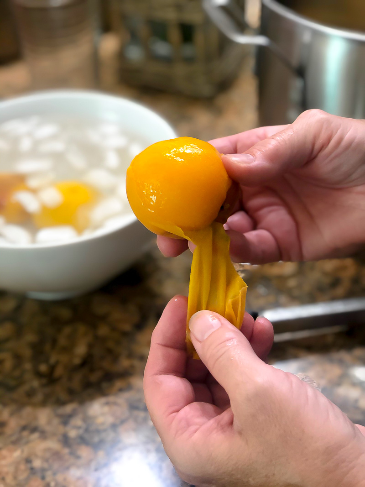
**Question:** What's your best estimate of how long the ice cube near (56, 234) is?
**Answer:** Roughly 3.7 centimetres

